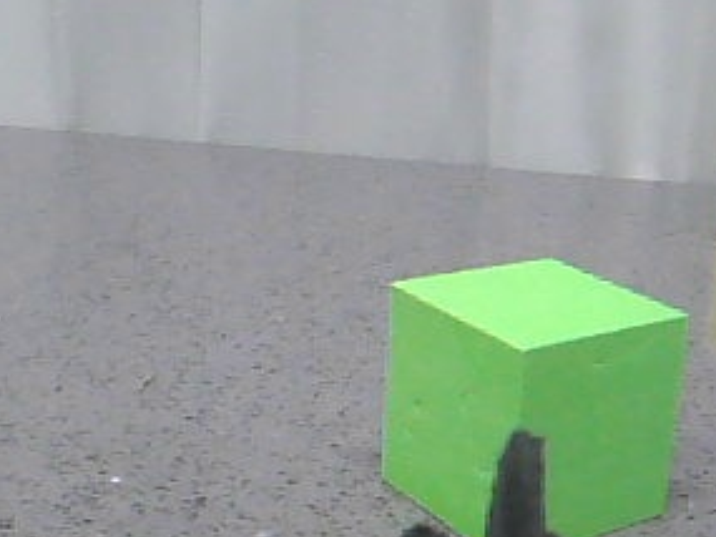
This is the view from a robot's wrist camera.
1. what depth is the green cube at column 536, row 397 at
Give it in mm.
303 mm.
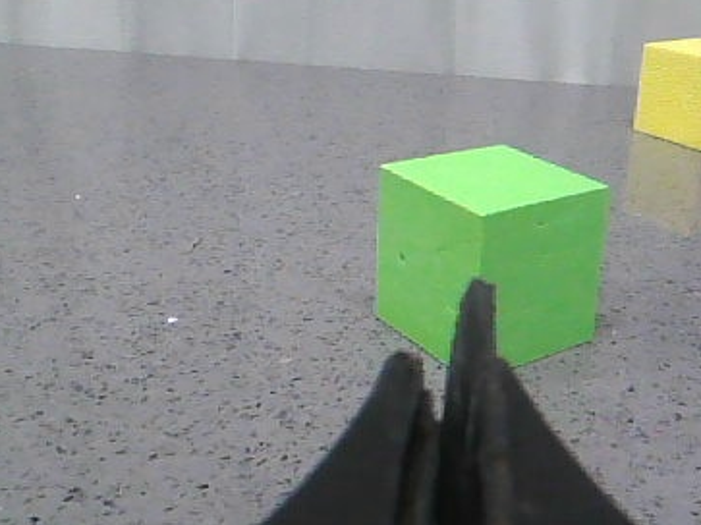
2. what depth is the spot at column 545, row 22 at
Give it in mm.
744 mm.
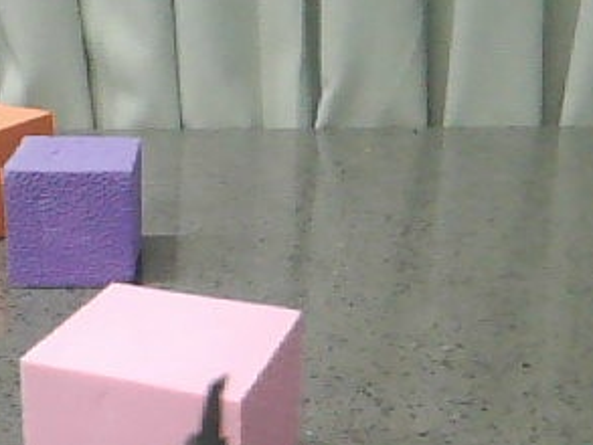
3. what depth is the pink cube at column 160, row 413 at
Give it in mm.
246 mm.
